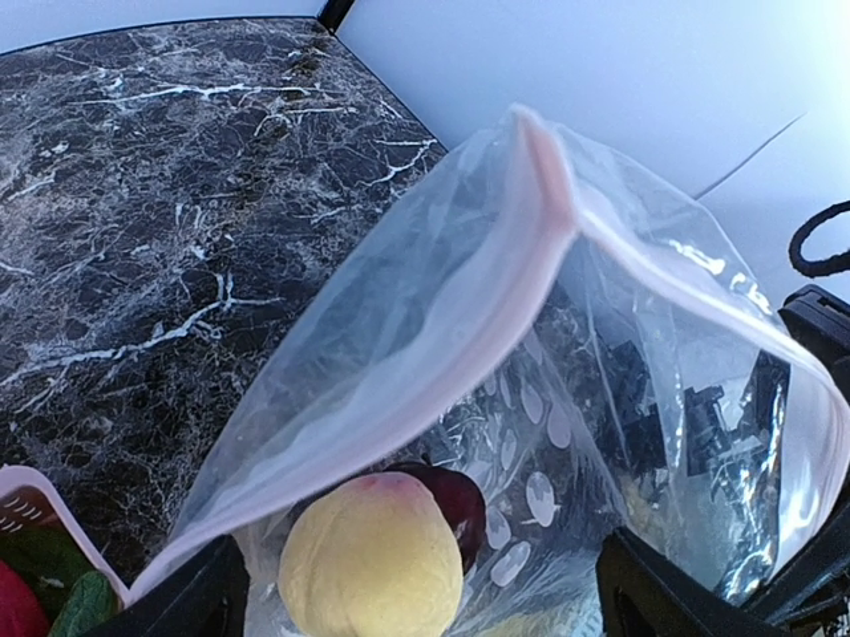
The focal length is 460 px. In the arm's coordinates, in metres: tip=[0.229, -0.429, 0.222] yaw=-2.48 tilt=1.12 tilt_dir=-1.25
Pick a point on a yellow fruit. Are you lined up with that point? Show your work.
Yellow fruit: at (369, 560)
Where the gripper would land if lowered vertically: (285, 569)
Error right in the picture ≈ 0.024 m
Error up in the picture ≈ 0.005 m
Picture right, in the arm's axes = (cos(yaw), sin(yaw)) = (cos(-2.48), sin(-2.48)) = (-0.789, -0.614)
Picture up, in the arm's axes = (-sin(yaw), cos(yaw)) = (0.614, -0.789)
Move = error right × picture right + error up × picture up = 0.024 × (-0.789, -0.614) + 0.005 × (0.614, -0.789) = (-0.016, -0.019) m
Goal = tip + move = (0.229, -0.429) + (-0.016, -0.019) = (0.213, -0.448) m
Length of the move = √((-0.016)² + (-0.019)²) = 0.025 m
Lined up (within 0.02 m)? 0.025 ≥ 0.02, so no
